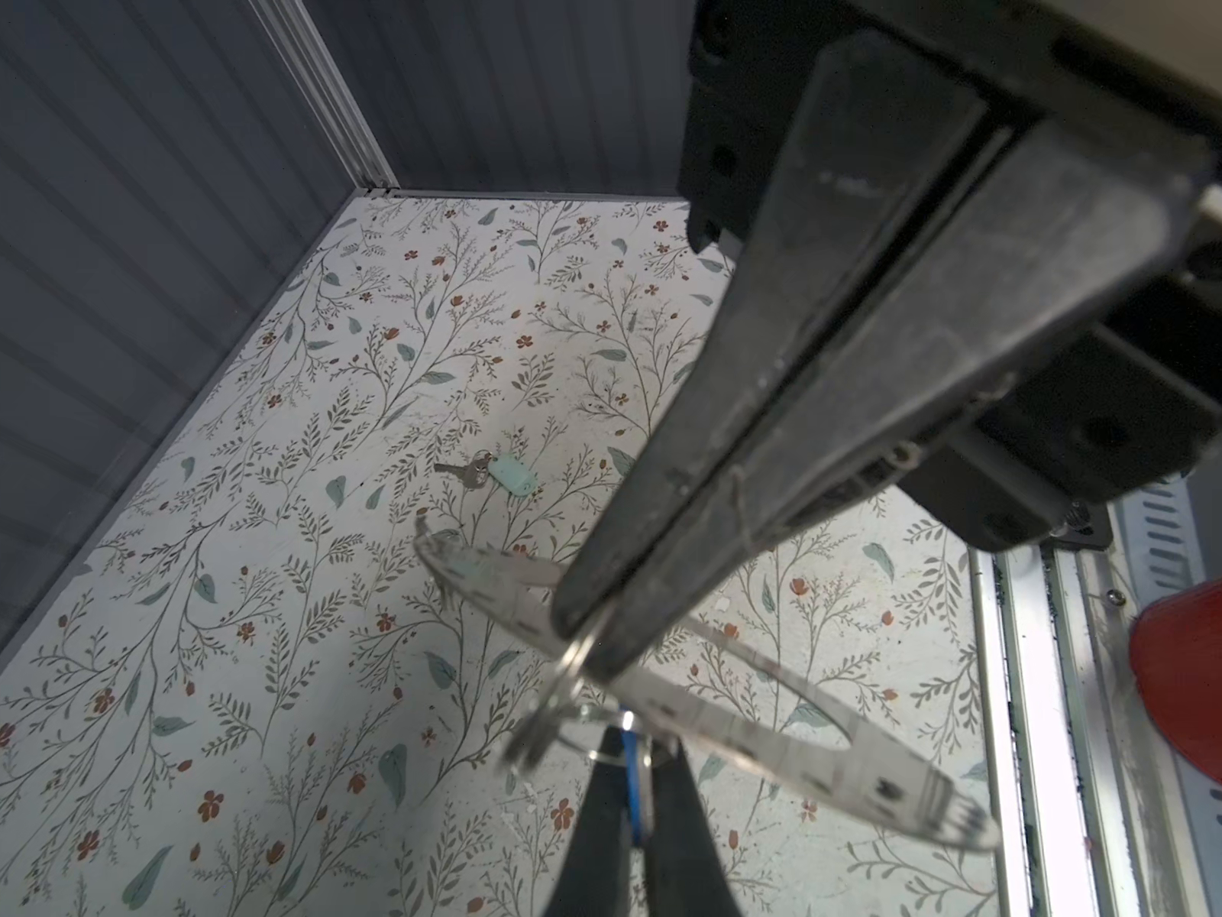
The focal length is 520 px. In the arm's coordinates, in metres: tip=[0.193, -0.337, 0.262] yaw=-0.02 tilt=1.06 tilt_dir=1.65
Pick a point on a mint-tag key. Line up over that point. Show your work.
Mint-tag key: pixel (507, 474)
Spot straight below the gripper: (704, 802)
Gap right in the picture: about -0.146 m
Gap up in the picture: about 0.218 m
Picture right, in the arm's axes = (cos(yaw), sin(yaw)) = (cos(-0.02), sin(-0.02)) = (1.000, -0.020)
Picture up, in the arm's axes = (-sin(yaw), cos(yaw)) = (0.020, 1.000)
Move = gap right * picture right + gap up * picture up = -0.146 * (1.000, -0.020) + 0.218 * (0.020, 1.000) = (-0.142, 0.221) m
Goal = tip + move = (0.193, -0.337) + (-0.142, 0.221) = (0.051, -0.116) m
Distance to move = sqrt((-0.142)^2 + 0.221^2) = 0.263 m
Lined up before moving (within 0.02 m)? 0.263 >= 0.02, so no
